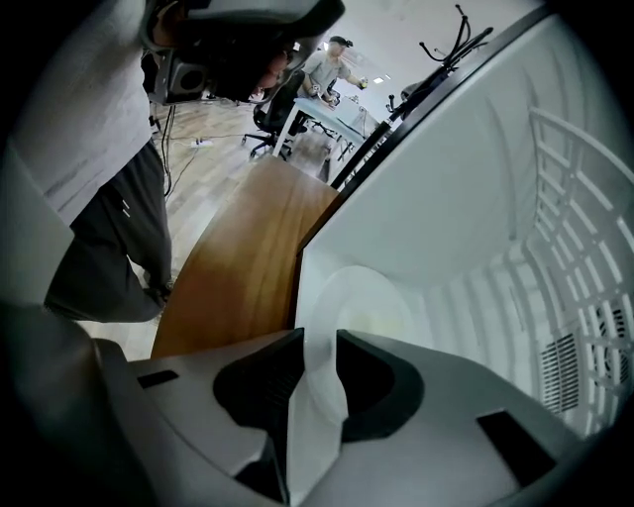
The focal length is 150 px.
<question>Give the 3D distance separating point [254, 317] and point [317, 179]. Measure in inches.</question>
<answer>Roughly 13.8 inches in a straight line.</answer>
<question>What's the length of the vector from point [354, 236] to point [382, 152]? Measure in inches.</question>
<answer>About 3.1 inches apart.</answer>
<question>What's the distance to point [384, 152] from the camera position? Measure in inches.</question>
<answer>It's about 3.6 inches away.</answer>
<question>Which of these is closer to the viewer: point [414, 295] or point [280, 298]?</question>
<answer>I'd say point [280, 298].</answer>
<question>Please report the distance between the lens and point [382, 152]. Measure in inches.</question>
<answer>About 3.7 inches from the camera.</answer>
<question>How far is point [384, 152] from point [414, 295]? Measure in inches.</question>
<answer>approx 8.5 inches</answer>
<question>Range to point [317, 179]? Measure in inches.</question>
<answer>The camera is 14.7 inches from point [317, 179].</answer>
